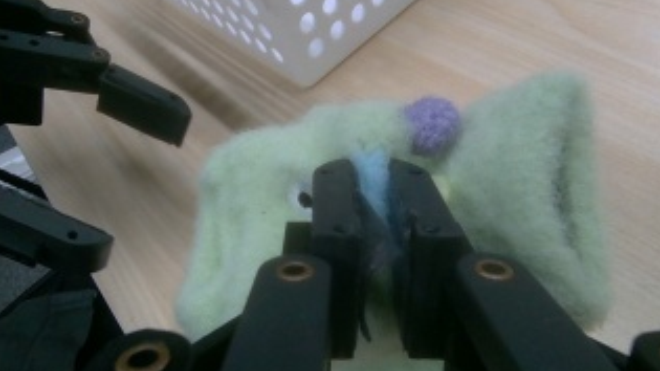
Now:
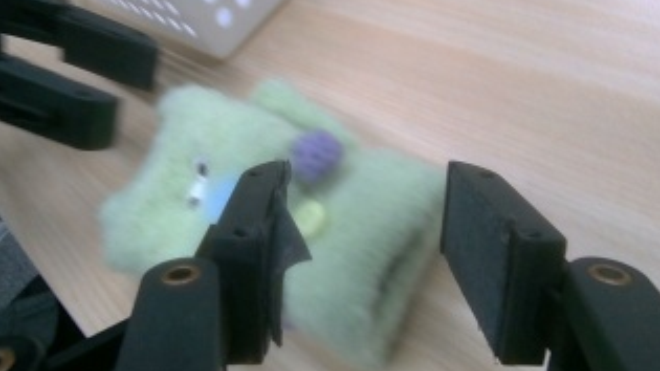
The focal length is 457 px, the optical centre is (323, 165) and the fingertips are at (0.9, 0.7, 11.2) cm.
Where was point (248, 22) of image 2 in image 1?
[336, 54]
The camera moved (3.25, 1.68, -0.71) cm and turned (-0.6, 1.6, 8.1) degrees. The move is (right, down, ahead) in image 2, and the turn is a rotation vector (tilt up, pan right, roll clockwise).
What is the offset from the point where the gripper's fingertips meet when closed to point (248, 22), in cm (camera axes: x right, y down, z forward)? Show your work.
Match in image 1: (336, 54)
Lens distortion: small
Corrected for the turn = (336, 54) rotated by (0.6, -1.6, -8.1) degrees = (307, 49)
Disparity in x = 307 - 248 = 59 px
Pixels from centre = 307 - 323 = -16 px
Depth = (focal length * move right - pixels from centre * move ahead) / disparity = (457 * 3.25 - (-16) * (-0.71)) / 59 = (1485.25 - 11.36) / 59 = 1473.89 / 59 = 25.0 cm
Right of the camera = (x - centre x) * depth / focal length = (248 - 323) * 25.0 / 457 = -4.1 cm
Down from the camera = (y - centre y) * depth / focal length = (22 - 165) * 25.0 / 457 = -7.8 cm
From the fingertips = (right, down, depth) - fingertips = (-4.1, -7.8, 25.0) - (0.9, 0.7, 11.2) = (-5.0, -8.5, 13.8) cm
Would the fingertips close on that exact spot? no
